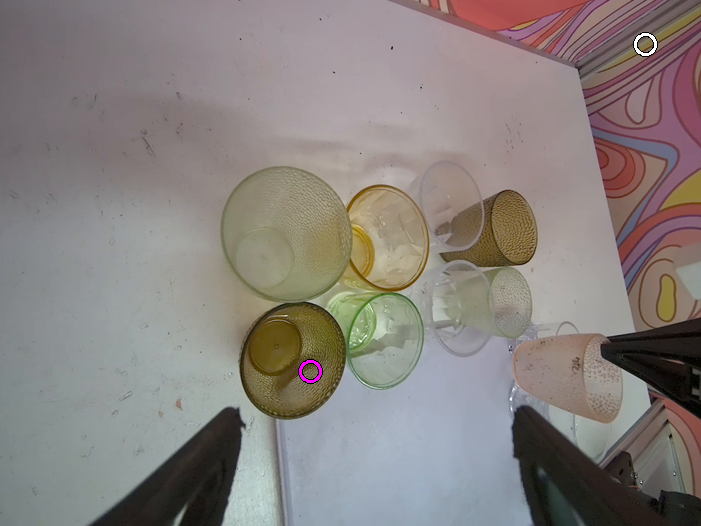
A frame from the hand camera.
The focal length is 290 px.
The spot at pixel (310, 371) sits 25.7 centimetres from the camera.
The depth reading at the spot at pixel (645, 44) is 54.8 centimetres.
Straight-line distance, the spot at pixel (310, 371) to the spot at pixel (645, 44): 87.0 centimetres.
